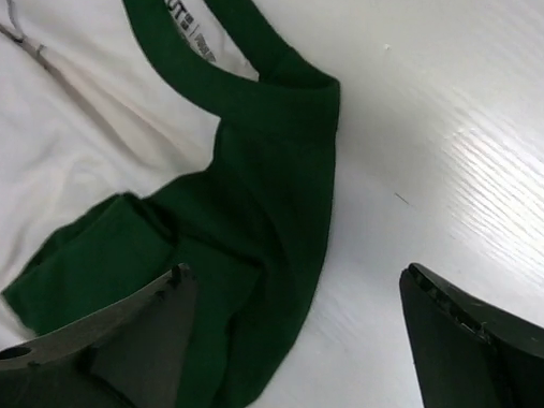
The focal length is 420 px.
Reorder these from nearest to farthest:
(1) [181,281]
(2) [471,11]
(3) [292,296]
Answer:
(1) [181,281], (2) [471,11], (3) [292,296]

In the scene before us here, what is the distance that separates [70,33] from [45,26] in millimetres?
14

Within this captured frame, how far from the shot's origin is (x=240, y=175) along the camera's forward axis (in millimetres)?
244

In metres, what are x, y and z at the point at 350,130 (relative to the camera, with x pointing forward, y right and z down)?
(0.235, 0.044, -0.041)

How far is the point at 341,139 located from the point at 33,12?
0.20 metres

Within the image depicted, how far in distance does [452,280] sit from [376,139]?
3.54 inches

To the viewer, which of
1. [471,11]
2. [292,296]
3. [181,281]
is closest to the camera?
[181,281]

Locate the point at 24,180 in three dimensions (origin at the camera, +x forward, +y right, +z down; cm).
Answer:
(30.6, -17.3, -1.6)

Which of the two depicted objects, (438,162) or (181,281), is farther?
(438,162)

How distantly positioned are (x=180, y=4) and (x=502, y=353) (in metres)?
0.25

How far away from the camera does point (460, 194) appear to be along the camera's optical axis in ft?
0.72

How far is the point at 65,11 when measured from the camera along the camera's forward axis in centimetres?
26.7

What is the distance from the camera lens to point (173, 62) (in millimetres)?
249

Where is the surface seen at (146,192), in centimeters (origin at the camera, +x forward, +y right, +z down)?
(24.5, -7.1, -0.6)

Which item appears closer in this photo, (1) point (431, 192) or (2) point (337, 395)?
(1) point (431, 192)

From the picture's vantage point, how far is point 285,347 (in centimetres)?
26.1

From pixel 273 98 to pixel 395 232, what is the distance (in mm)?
101

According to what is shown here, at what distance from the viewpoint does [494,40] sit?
0.21 meters

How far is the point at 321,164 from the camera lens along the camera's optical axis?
23.3 centimetres

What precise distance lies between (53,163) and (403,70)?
23.2 cm

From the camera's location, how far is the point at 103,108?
258 mm

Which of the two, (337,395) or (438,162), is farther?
(337,395)

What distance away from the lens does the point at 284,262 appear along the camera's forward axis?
242 millimetres
